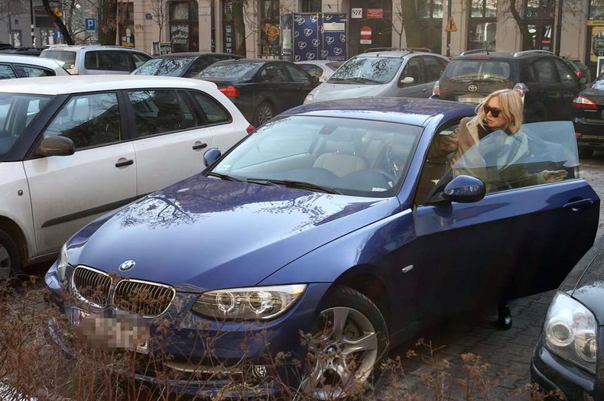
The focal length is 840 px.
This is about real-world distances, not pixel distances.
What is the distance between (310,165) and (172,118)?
9.02ft

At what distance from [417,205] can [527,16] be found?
34.9 m

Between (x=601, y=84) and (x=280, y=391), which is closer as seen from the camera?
(x=280, y=391)

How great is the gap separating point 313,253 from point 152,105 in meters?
3.83

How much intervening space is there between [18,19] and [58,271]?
63886 millimetres

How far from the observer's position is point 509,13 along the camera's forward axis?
37.3 m

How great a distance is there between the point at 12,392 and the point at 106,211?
3.80 meters

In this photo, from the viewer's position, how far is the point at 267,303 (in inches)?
151

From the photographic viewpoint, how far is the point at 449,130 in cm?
537

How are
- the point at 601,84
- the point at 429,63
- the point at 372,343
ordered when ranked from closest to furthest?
the point at 372,343 < the point at 601,84 < the point at 429,63

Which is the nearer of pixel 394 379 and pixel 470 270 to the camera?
pixel 394 379

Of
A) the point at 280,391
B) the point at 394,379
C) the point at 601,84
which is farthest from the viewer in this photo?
the point at 601,84

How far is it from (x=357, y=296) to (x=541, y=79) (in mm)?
11957

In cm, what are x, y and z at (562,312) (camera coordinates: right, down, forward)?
(110, 47, 356)

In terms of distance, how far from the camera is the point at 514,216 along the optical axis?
207 inches

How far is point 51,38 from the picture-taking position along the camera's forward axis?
57402 mm

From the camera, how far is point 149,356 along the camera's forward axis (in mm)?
3689

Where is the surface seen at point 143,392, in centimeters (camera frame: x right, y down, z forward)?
(-72, 87, 382)

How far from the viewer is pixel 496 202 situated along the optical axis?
520 centimetres

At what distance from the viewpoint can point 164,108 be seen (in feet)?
24.9

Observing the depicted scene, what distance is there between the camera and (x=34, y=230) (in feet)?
20.6

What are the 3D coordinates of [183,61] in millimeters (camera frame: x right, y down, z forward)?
(-2601, -3064, 18519)

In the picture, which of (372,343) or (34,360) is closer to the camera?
(34,360)
